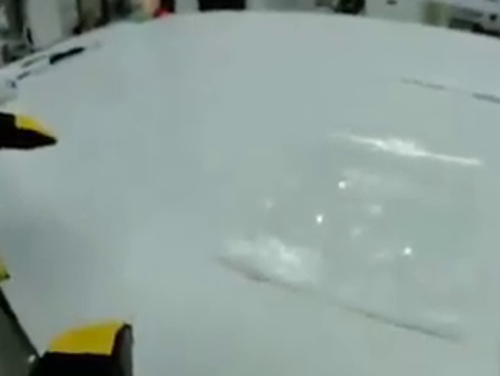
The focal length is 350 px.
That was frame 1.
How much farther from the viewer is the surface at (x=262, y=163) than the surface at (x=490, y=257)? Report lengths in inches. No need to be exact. 5 in
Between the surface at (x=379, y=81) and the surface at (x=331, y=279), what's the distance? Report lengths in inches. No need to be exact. 16 in
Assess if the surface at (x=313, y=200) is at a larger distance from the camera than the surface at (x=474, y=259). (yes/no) yes
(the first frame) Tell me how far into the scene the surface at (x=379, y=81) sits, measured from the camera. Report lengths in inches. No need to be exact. 20 in
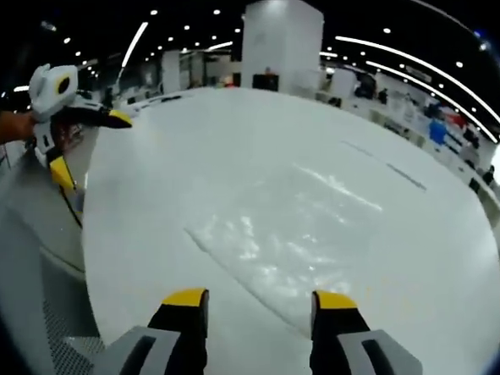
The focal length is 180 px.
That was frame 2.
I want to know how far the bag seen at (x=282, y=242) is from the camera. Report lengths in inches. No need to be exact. 7 in
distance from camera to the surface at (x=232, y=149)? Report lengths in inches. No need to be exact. 14 in
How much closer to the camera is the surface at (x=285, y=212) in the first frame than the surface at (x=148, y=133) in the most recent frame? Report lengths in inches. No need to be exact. 6 in
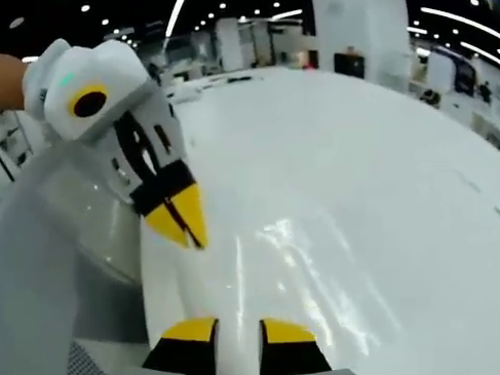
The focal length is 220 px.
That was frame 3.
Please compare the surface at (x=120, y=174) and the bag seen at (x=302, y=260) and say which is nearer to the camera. the surface at (x=120, y=174)
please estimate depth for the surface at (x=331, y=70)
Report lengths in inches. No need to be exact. 94 in
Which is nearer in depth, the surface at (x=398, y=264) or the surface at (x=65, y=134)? the surface at (x=65, y=134)
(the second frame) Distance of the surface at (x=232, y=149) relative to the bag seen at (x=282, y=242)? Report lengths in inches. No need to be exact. 9 in
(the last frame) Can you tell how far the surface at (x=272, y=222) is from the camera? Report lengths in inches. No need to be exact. 10 in
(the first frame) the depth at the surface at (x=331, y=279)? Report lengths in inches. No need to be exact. 9 in
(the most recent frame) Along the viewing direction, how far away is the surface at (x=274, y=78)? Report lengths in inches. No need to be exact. 43 in
